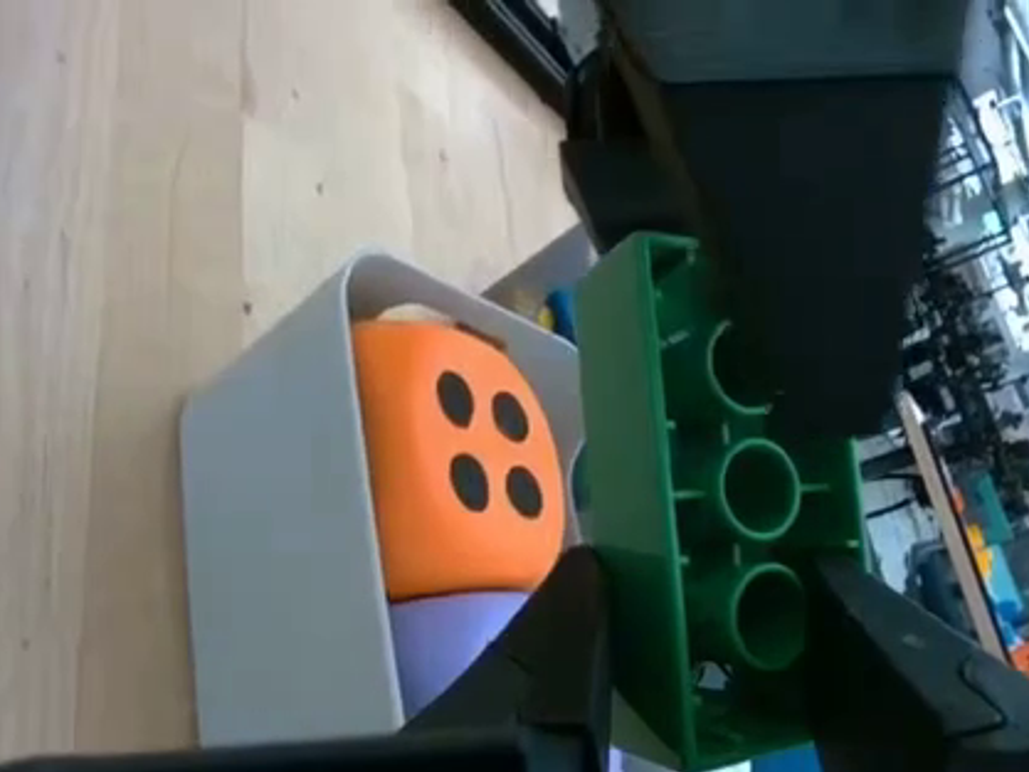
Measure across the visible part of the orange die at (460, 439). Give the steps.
Real span ≈ 7.9 cm
Endpoints: (445, 325), (480, 587)
Apparent span = √((480 - 445)² + (587 - 325)²) = 264 px
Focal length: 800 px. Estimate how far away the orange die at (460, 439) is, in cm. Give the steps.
Depth = focal length · real span / apparent span = 800 · 7.9 / 264 = 23.9 cm
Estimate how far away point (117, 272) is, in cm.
24.4
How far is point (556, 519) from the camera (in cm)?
25.9
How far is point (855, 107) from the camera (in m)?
0.073
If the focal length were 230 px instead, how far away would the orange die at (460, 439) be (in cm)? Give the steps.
Depth = focal length · real span / apparent span = 230 · 7.9 / 264 = 6.9 cm
